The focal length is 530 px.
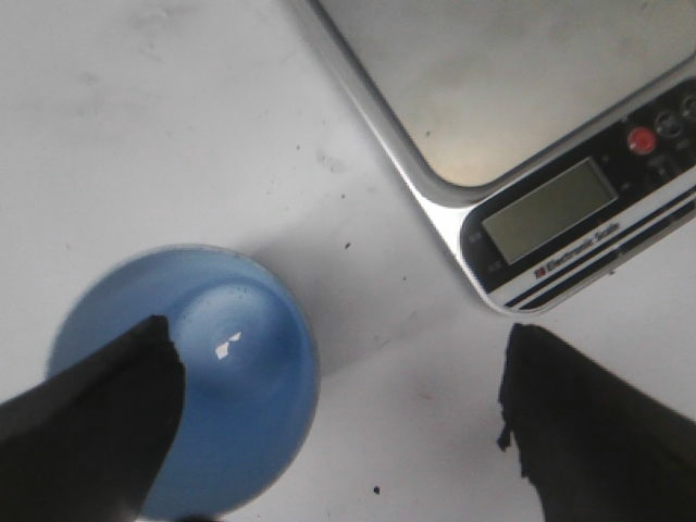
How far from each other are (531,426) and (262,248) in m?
0.156

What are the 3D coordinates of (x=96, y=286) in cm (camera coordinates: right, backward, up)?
(-7.2, -15.3, -1.4)

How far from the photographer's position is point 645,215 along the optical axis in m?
0.222

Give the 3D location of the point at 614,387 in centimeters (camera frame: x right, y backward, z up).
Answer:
(4.0, -8.1, -2.3)

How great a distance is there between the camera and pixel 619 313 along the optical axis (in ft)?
0.772

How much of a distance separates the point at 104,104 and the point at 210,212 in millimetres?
69

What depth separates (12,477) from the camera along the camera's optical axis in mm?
63

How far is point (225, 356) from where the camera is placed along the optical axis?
22.6 centimetres

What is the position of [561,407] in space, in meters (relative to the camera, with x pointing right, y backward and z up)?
(0.035, -0.089, -0.028)

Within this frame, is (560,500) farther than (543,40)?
No

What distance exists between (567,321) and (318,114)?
0.471ft

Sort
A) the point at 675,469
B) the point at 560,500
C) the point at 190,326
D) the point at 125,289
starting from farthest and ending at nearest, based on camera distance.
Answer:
the point at 190,326 > the point at 125,289 > the point at 560,500 > the point at 675,469

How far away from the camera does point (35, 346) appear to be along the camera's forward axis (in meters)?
0.228

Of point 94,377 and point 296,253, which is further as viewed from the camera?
point 296,253

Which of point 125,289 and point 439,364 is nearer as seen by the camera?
point 125,289

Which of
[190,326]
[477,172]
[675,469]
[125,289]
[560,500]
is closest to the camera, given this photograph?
[675,469]

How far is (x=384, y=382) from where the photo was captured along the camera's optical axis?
0.230 meters

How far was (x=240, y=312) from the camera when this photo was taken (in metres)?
0.228

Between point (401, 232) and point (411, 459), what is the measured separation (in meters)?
0.097

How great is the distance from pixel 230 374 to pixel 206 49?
5.77 inches

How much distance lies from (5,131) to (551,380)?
0.248 meters

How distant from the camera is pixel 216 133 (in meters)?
0.241

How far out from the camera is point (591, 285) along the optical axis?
0.237 metres
